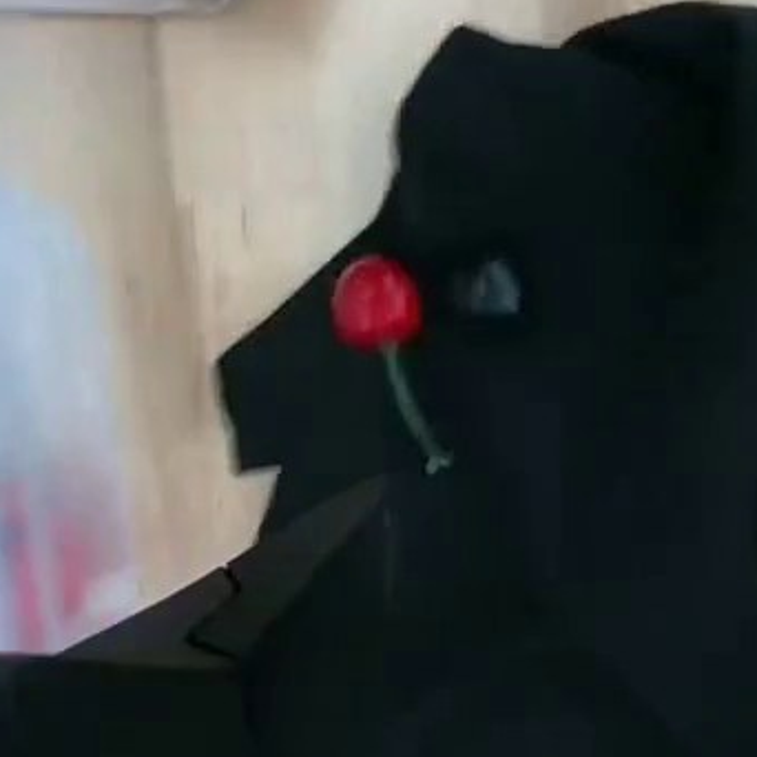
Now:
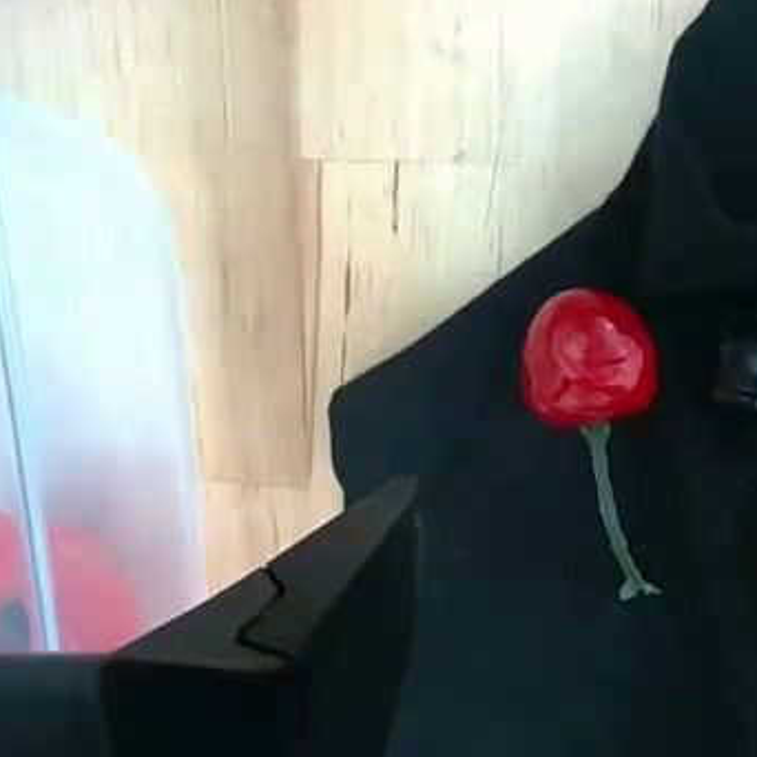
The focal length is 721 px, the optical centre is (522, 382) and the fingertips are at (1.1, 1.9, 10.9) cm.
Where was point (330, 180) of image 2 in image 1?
[200, 219]
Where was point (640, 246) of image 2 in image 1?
[401, 229]
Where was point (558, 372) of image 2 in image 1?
[359, 312]
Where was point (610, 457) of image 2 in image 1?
[400, 362]
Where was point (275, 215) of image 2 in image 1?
[162, 242]
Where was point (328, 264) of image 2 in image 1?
[203, 276]
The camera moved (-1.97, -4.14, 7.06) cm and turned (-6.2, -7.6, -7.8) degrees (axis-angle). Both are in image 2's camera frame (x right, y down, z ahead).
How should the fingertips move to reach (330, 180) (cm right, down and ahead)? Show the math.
Same point in image 1: (200, 219)
Lens distortion: small
With the camera's turn undone = (200, 219) rotated by (6.2, 7.6, 7.8) degrees = (330, 109)
Parallax in y = 109 - 180 = -71 px
Pixels from centre = 109 - 382 = -273 px
Depth = (focal length × move down - pixels from centre × move ahead) / parallax = (721 × (-4.14) - (-273) × 7.06) / (-71) = (-2984.94 - (-1927.38)) / (-71) = -1057.56 / (-71) = 14.9 cm
Right of the camera = (x - centre x) × depth / focal length = (330 - 522) × 14.9 / 721 = -4.0 cm
Down from the camera = (y - centre y) × depth / focal length = (180 - 382) × 14.9 / 721 = -4.2 cm
From the fingertips = (right, down, depth) - fingertips = (-4.0, -4.2, 14.9) - (1.1, 1.9, 10.9) = (-5.1, -6.1, 4.0) cm
Between the fingers? no
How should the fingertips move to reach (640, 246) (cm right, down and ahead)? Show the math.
Same point in image 1: (401, 229)
Lens distortion: small
With the camera's turn undone = (401, 229) rotated by (6.2, 7.6, 7.8) degrees = (523, 139)
Parallax in x = 523 - 640 = -117 px
Pixels from centre = 523 - 522 = 1 px
Depth = (focal length × move right - pixels from centre × move ahead) / parallax = (721 × (-1.97) - 1 × 7.06) / (-117) = (-1420.37 - 7.06) / (-117) = -1427.43 / (-117) = 12.2 cm
Right of the camera = (x - centre x) × depth / focal length = (640 - 522) × 12.2 / 721 = 2.0 cm
Down from the camera = (y - centre y) × depth / focal length = (246 - 382) × 12.2 / 721 = -2.3 cm
From the fingertips = (right, down, depth) - fingertips = (2.0, -2.3, 12.2) - (1.1, 1.9, 10.9) = (0.9, -4.2, 1.3) cm
Between the fingers? no
